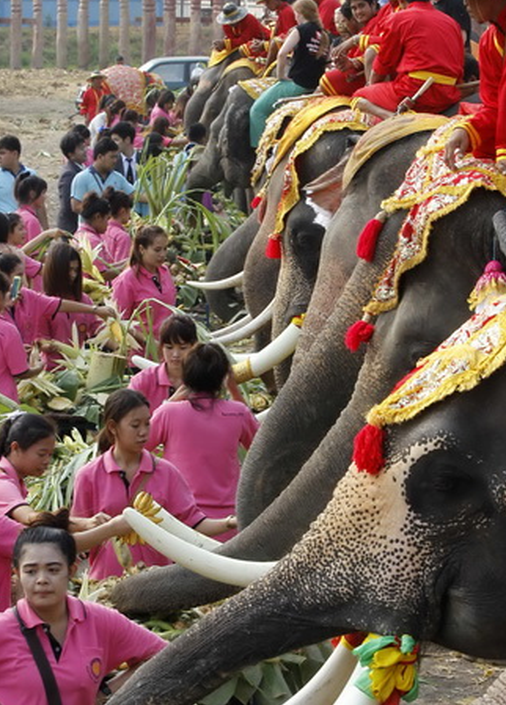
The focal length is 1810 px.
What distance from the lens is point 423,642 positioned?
4219 mm

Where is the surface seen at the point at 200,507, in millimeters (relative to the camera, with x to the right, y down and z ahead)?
(-204, 603, 7025)

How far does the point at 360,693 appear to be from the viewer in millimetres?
4011

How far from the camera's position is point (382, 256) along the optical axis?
6.54 meters

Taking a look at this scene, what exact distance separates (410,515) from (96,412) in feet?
15.8

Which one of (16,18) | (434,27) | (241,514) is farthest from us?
(16,18)

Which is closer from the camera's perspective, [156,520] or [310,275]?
[156,520]

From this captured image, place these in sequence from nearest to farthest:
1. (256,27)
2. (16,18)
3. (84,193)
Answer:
(84,193) < (256,27) < (16,18)

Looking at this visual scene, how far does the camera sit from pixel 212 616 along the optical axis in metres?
4.33

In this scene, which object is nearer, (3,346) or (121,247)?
(3,346)

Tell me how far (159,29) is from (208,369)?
41785 mm

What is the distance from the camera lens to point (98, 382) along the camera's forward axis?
29.8 ft

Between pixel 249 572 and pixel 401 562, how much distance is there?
0.83 meters

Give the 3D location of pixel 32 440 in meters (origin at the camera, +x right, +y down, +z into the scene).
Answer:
(-0.76, 0.30, 6.26)

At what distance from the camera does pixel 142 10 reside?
48198mm

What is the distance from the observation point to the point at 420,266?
6058 mm

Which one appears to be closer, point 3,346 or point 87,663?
point 87,663

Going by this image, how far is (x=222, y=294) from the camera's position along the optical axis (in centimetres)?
1210

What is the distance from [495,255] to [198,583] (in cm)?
141

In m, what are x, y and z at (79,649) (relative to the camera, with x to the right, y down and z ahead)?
(-0.48, 0.82, 5.02)

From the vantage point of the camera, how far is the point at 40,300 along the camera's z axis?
9348mm

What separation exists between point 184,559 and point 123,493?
1.64 metres

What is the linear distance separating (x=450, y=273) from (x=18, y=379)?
322cm
